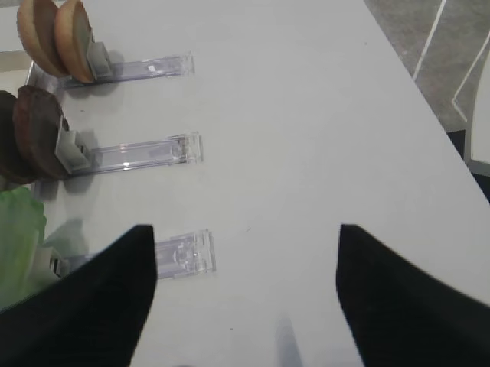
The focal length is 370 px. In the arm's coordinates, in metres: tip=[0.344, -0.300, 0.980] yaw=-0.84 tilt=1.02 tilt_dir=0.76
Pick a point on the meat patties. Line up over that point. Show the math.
Meat patties: at (34, 131)
Where the gripper would land: (258, 365)
Error right in the picture ≈ -0.190 m
Error up in the picture ≈ 0.173 m
Picture right, in the arm's axes = (cos(yaw), sin(yaw)) = (cos(-0.84), sin(-0.84)) = (0.667, -0.745)
Picture up, in the arm's axes = (-sin(yaw), cos(yaw)) = (0.745, 0.667)
Move = error right * picture right + error up * picture up = -0.190 * (0.667, -0.745) + 0.173 * (0.745, 0.667) = (0.002, 0.257) m
Goal = tip + move = (0.344, -0.300) + (0.002, 0.257) = (0.346, -0.043) m
Length of the move = sqrt(0.002^2 + 0.257^2) = 0.257 m
Lined up already (within 0.02 m)? 0.257 >= 0.02, so no
